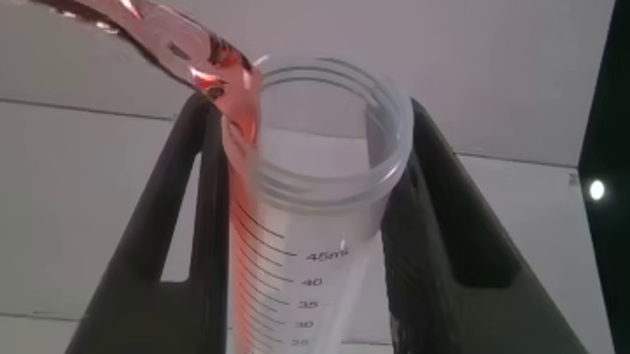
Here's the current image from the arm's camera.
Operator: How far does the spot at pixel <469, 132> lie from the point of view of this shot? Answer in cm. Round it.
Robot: 134 cm
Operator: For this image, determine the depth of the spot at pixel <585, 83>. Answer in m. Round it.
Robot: 1.35 m
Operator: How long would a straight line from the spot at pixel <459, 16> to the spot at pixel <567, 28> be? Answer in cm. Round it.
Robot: 26 cm
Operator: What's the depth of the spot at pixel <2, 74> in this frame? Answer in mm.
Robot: 1042 mm
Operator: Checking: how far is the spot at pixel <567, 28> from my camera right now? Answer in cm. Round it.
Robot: 129 cm
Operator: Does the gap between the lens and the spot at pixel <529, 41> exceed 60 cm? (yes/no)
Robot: Yes
